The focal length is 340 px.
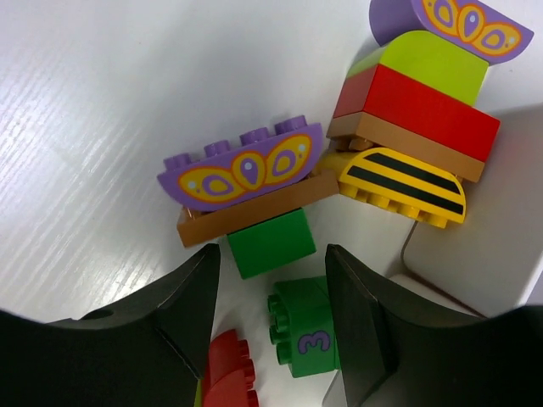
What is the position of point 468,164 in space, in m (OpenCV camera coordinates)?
(0.083, -0.019, 0.143)

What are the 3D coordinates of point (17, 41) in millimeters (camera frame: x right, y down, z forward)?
(-99, -63, 125)

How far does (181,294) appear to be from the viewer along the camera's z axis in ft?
0.299

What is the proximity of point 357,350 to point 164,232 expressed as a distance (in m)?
0.096

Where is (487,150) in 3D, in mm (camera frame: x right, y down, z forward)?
(92, -25, 144)

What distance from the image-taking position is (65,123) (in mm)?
133

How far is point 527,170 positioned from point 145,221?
158mm

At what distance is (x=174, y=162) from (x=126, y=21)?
0.215 ft

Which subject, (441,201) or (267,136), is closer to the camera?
(267,136)

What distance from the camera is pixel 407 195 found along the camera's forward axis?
139 mm

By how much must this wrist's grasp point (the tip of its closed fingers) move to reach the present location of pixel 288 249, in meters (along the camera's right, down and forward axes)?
(0.007, -0.005, -0.021)

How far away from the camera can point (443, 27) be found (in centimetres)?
13.1

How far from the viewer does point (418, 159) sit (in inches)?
5.42

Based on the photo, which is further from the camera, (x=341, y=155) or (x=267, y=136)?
(x=341, y=155)

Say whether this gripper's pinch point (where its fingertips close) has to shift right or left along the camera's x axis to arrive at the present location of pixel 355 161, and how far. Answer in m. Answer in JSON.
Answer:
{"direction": "right", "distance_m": 0.033}

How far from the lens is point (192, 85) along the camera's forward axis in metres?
0.142

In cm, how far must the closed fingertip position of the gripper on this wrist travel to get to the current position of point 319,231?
3.1

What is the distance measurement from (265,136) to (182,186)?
0.112ft

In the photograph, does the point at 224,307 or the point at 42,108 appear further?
the point at 224,307

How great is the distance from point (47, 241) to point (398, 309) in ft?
0.456

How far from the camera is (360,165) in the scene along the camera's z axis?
132 millimetres

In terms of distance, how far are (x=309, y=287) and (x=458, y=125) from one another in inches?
3.80

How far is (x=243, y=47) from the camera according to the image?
144mm

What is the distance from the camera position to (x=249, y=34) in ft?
0.472

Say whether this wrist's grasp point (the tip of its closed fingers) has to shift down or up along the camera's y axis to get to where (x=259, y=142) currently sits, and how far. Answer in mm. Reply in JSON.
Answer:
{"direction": "up", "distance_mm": 44}
